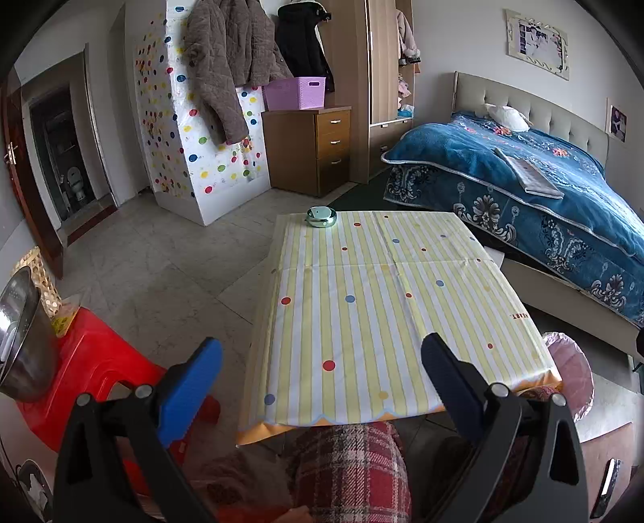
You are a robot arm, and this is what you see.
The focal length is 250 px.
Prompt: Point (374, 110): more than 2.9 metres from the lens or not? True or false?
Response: false

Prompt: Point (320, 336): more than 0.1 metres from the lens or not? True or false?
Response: true

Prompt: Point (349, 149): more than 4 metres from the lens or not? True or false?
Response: false

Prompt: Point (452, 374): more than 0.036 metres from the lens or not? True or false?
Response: true

